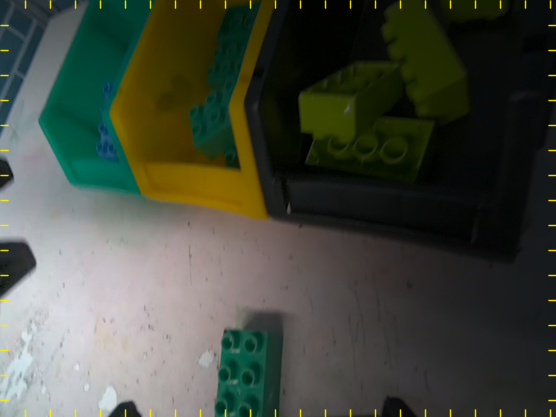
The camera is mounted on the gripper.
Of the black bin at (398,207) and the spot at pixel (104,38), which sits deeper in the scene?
spot at pixel (104,38)

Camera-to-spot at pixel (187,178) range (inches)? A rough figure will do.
10

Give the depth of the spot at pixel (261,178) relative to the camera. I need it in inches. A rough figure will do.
8

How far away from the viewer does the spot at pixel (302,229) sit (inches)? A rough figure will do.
9

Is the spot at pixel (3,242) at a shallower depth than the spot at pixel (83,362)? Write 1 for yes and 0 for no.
1

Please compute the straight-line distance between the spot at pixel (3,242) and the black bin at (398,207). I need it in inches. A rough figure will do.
6

